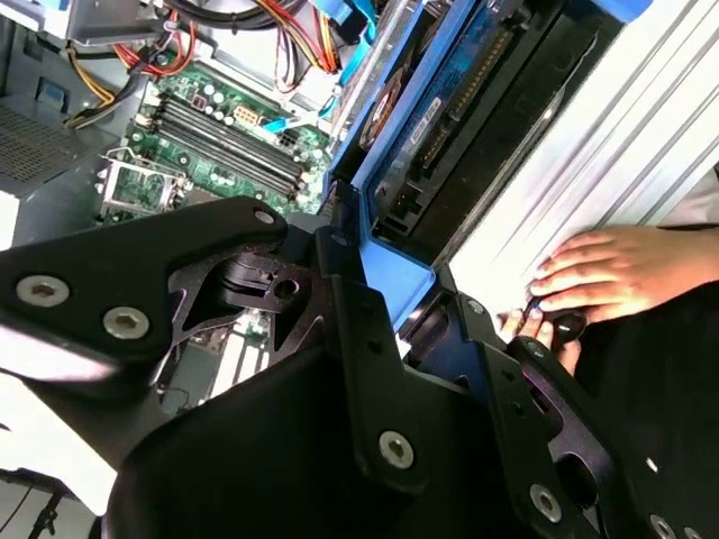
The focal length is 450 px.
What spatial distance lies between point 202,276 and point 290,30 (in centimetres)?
27.0

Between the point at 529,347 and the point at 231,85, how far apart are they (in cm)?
35.3

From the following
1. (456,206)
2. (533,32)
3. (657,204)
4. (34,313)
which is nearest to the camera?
(34,313)

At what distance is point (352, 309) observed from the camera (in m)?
0.089

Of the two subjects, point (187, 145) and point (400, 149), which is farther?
point (187, 145)

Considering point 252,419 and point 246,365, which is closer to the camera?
point 252,419

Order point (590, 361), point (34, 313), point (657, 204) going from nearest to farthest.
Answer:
1. point (34, 313)
2. point (657, 204)
3. point (590, 361)

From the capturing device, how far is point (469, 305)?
125mm

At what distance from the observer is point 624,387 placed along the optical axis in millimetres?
554

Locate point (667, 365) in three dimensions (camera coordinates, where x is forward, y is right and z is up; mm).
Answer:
(517, 365, -116)

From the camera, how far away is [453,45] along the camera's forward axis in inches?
5.05

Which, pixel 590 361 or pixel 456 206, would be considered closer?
pixel 456 206

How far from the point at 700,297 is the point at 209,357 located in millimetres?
546

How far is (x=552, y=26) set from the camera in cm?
11.2

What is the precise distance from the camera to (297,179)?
0.410m

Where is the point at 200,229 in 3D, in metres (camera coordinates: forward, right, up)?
(0.093, -0.033, 0.008)

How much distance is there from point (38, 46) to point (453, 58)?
39.5 centimetres

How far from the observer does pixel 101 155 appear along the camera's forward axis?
1.236 feet

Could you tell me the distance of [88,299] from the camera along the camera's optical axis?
67 mm

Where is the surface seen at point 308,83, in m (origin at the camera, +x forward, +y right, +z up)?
(0.386, -0.043, 0.160)

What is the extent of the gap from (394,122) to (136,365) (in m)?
0.116

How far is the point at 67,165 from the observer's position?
0.330m

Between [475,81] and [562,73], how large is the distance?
2.2 centimetres
